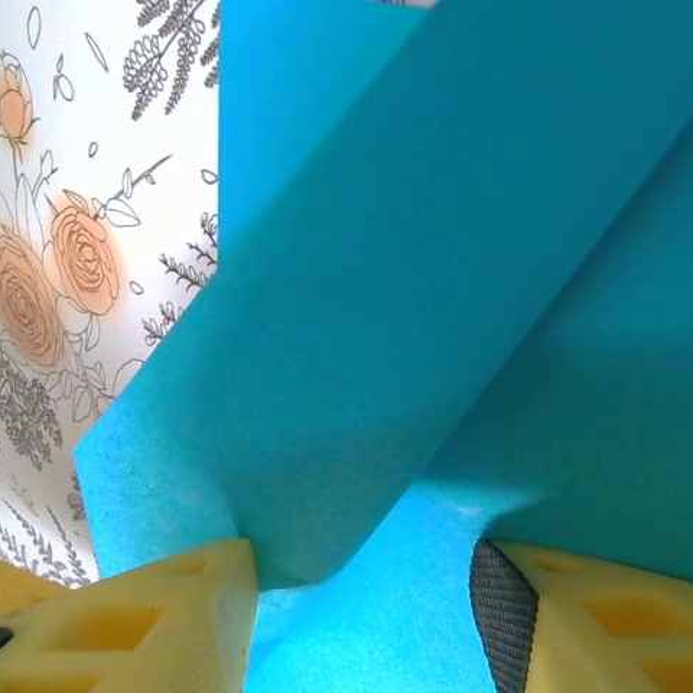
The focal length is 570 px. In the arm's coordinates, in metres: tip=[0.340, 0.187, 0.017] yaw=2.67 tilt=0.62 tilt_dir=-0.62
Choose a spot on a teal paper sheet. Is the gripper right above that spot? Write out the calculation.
Teal paper sheet: at (380, 285)
Going straight down, the gripper lands at: (405, 531)
Gap right in the image ≈ 0.005 m, after correcting for the viewing angle (in raw pixels, the point is left of the landing spot)
Gap up in the image ≈ 0.048 m
Image right, in the arm's axes = (cos(yaw), sin(yaw)) = (cos(2.67), sin(2.67)) = (-0.891, 0.454)
Image up, in the arm's axes = (-sin(yaw), cos(yaw)) = (-0.454, -0.891)
Move = gap right * image right + gap up * image up = 0.005 * (-0.891, 0.454) + 0.048 * (-0.454, -0.891) = (-0.026, -0.040) m
New position = tip + move = (0.340, 0.187) + (-0.026, -0.040) = (0.314, 0.147) m
Length of the move = sqrt((-0.026)^2 + (-0.040)^2) = 0.048 m
Lined up (within 0.02 m)? 0.048 >= 0.02, so no
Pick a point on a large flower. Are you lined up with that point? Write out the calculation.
Large flower: at (20, 289)
Going straight down, the gripper lands at: (405, 531)
Gap right in the image ≈ -0.126 m
Gap up in the image ≈ 0.028 m
Image right, in the arm's axes = (cos(yaw), sin(yaw)) = (cos(2.67), sin(2.67)) = (-0.891, 0.454)
Image up, in the arm's axes = (-sin(yaw), cos(yaw)) = (-0.454, -0.891)
Move = gap right * image right + gap up * image up = -0.126 * (-0.891, 0.454) + 0.028 * (-0.454, -0.891) = (0.100, -0.082) m
New position = tip + move = (0.340, 0.187) + (0.100, -0.082) = (0.440, 0.105) m
Length of the move = sqrt(0.100^2 + (-0.082)^2) = 0.129 m
Lined up (within 0.02 m)? 0.129 >= 0.02, so no
